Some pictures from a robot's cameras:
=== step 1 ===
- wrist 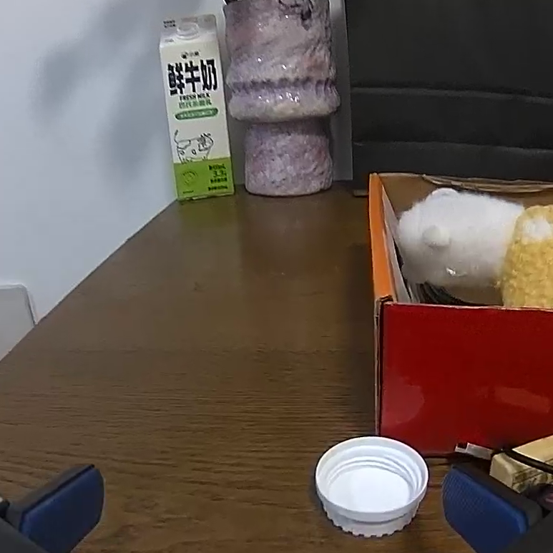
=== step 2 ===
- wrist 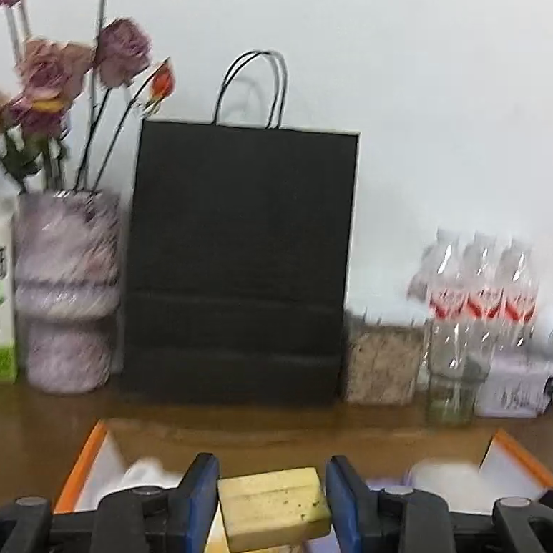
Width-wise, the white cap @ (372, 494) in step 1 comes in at 4.1 cm.
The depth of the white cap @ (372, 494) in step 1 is 18.1 cm.
